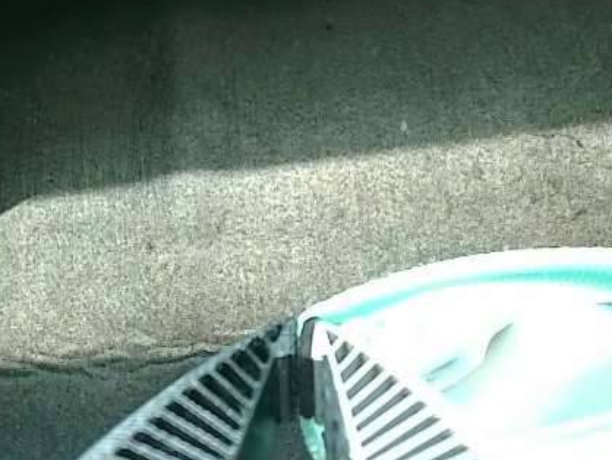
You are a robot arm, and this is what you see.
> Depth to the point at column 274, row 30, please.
11.5in
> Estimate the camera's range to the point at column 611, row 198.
10.7in
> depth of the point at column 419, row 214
11.1in
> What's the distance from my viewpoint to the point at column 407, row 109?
11.2in
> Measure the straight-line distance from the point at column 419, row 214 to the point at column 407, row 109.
1.8in
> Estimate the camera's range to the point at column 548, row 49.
10.9in
